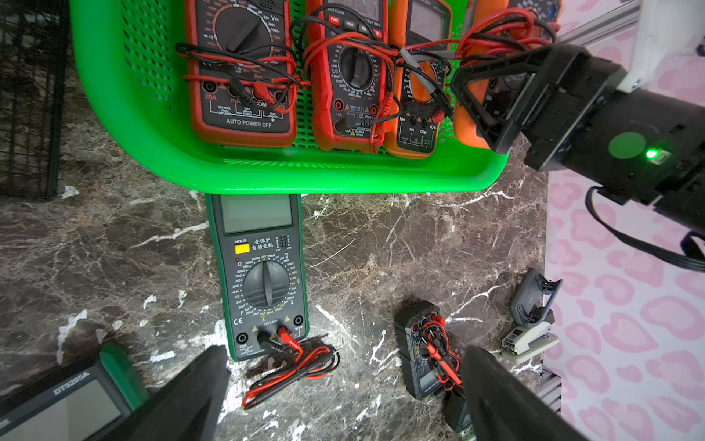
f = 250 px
Prompt: In a horizontally flipped copy of this photo, is the green multimeter @ x=255, y=222 to the left or right of the green-edged black multimeter @ x=86, y=395?
Response: Left.

Prompt: To move the green-edged black multimeter @ x=86, y=395 onto the spot of the red multimeter @ x=349, y=72 by the shortest path, which way does it go in the image, left or right?
Response: Right.

